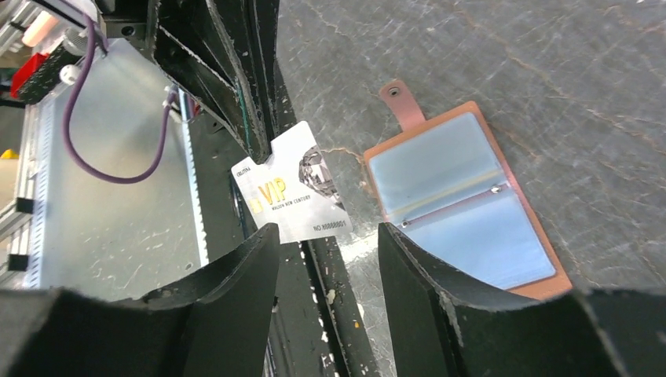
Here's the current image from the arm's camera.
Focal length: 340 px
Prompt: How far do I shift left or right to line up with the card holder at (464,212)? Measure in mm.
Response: 102 mm right

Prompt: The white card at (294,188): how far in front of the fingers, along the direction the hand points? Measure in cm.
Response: 2.5 cm

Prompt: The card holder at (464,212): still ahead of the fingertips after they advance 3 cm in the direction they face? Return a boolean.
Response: True

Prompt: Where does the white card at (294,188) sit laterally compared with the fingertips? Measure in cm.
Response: 1.7 cm left

